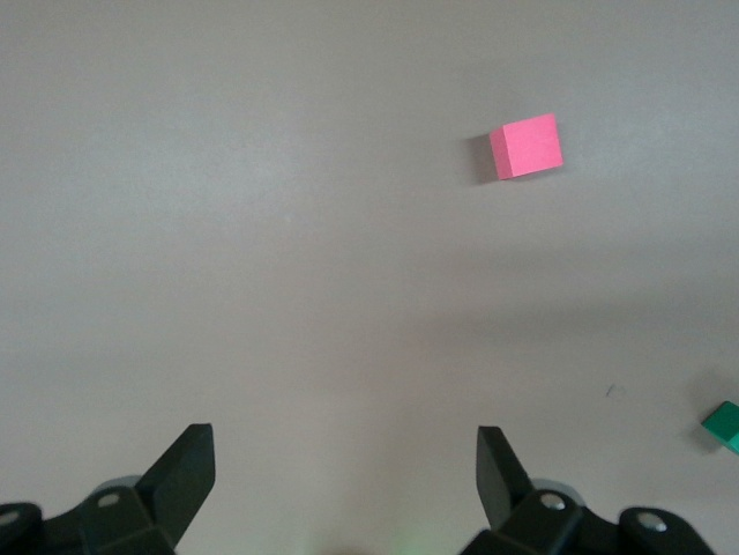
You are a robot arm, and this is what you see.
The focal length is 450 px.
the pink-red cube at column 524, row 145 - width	7.5 centimeters
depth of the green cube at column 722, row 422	60.7 centimeters
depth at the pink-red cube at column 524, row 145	50.6 centimeters
